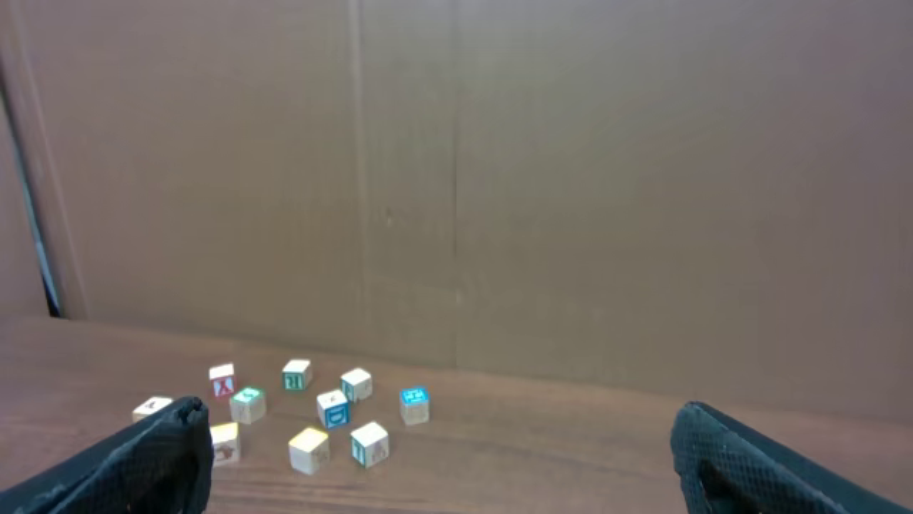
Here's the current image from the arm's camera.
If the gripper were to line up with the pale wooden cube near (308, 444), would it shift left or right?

Hmm, left.

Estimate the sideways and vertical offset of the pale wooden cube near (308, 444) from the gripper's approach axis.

Move the gripper 15.2 cm to the left and 31.1 cm down.

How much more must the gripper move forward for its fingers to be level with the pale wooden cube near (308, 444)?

28.4 cm ahead.

